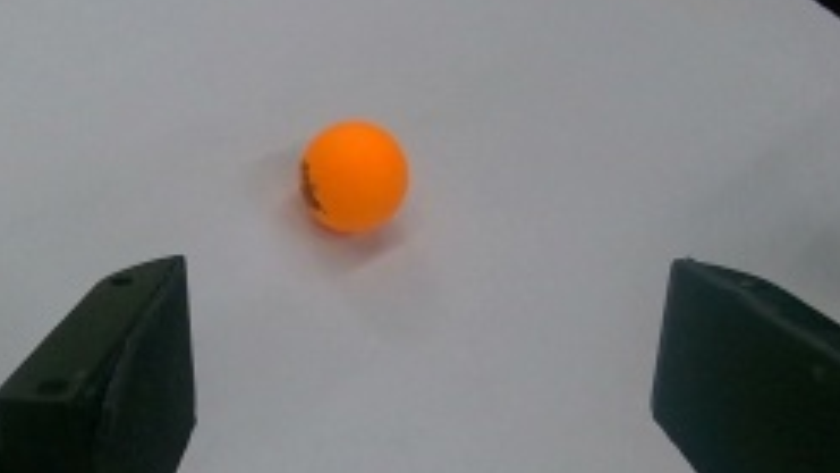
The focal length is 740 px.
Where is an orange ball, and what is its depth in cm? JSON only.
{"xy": [351, 165], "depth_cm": 25.9}
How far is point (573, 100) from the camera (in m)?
0.364
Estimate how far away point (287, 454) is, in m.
0.230
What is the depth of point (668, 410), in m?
0.105
